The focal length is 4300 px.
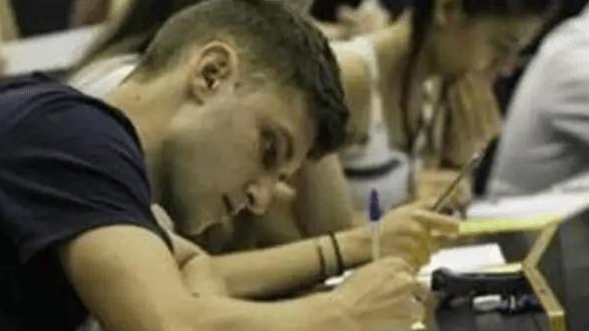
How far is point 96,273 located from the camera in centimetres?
387

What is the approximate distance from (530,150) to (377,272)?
3.56 m

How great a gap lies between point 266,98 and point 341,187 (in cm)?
149

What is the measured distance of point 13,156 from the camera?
397 cm

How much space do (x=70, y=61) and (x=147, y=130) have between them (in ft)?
10.4

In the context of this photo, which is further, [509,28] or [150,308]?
[509,28]

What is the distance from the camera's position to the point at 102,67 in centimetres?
540

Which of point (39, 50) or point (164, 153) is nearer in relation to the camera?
point (164, 153)

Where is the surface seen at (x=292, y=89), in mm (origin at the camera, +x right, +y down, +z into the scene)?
(-2, -75, 4258)

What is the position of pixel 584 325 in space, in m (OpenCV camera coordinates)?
(0.35, 0.20, 5.26)

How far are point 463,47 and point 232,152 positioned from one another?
9.37 ft

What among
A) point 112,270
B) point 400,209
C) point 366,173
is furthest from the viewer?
point 366,173

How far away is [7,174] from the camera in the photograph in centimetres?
396

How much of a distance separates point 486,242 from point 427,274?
61cm

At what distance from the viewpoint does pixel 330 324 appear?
4.25 meters

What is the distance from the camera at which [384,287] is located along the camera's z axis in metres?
4.37

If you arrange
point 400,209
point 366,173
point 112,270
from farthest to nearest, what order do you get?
point 366,173
point 400,209
point 112,270

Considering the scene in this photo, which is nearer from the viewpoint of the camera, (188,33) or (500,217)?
(188,33)

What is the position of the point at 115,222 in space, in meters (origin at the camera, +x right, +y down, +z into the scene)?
(-0.16, 0.05, 3.89)

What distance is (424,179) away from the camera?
6.80 metres

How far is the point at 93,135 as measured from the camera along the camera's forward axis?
3.95 meters

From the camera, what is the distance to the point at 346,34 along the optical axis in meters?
7.71

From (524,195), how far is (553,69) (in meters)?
0.28
